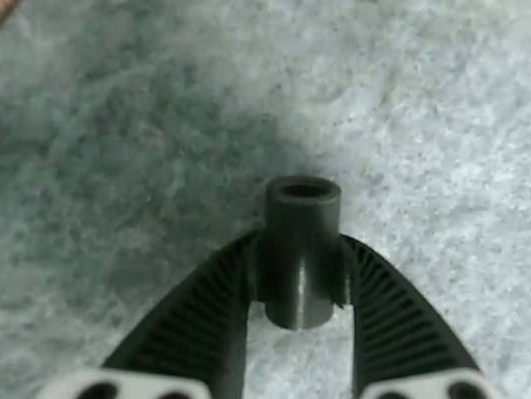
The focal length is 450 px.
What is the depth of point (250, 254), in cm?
10.7
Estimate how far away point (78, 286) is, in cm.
11.3
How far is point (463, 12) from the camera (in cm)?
14.8
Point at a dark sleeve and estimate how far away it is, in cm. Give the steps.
Location: (303, 219)
Endpoints: (302, 176), (302, 328)
Apparent span = 328 - 176 = 152 px
Real span ≈ 3.7 cm
Depth = focal length * real span / apparent span = 450 * 3.7 / 152 = 11.0 cm
